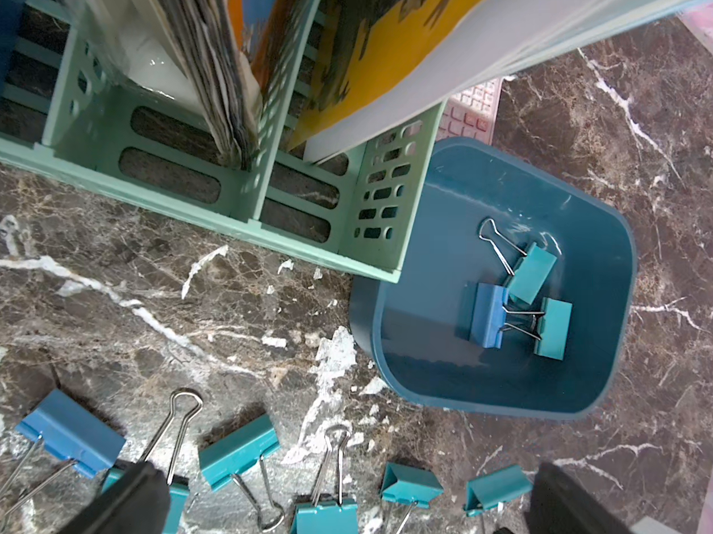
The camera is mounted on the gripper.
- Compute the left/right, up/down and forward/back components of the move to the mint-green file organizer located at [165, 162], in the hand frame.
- 11.0 cm to the left, 3.6 cm up and 17.5 cm forward
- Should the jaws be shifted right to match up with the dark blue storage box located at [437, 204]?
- Yep
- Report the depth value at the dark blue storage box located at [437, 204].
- 31.7 cm
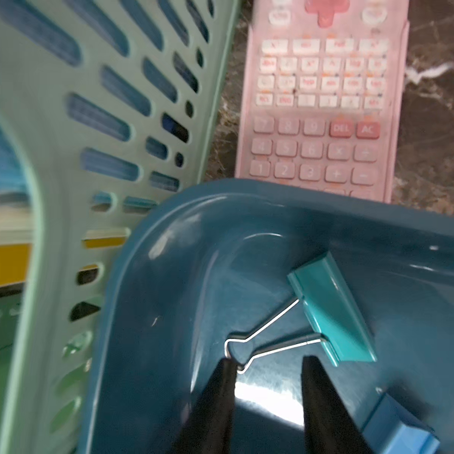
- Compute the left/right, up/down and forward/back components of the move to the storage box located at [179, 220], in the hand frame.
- 3.3 cm to the left, 4.7 cm up and 2.5 cm forward
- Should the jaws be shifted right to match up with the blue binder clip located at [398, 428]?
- Yep
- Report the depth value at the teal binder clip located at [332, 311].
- 13.0 cm
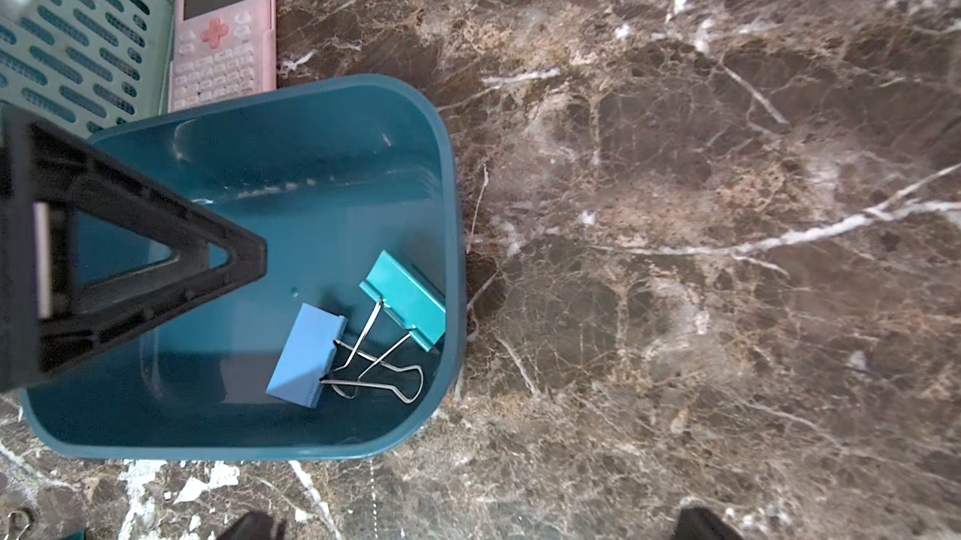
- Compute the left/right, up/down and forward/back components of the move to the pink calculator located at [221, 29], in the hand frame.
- 18.0 cm to the left, 11.6 cm up and 28.1 cm forward
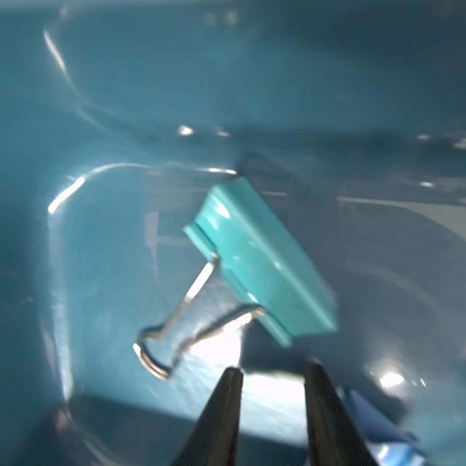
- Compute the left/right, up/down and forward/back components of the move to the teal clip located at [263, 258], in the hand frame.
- 0.3 cm to the left, 4.0 cm up and 1.4 cm forward
